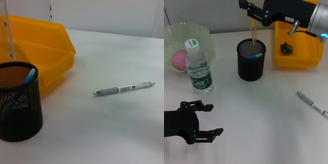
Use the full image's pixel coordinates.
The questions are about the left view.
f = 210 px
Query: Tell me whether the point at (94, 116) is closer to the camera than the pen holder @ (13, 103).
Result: Nope.
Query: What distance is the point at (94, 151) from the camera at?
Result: About 32.1 cm.
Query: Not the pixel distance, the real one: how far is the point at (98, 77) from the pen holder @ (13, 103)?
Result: My estimate is 25.7 cm.
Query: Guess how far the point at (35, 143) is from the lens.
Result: I'd say 33.6 cm.
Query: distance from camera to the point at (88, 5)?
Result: Maybe 78.8 cm.
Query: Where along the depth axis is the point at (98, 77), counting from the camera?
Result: 51.5 cm or so.
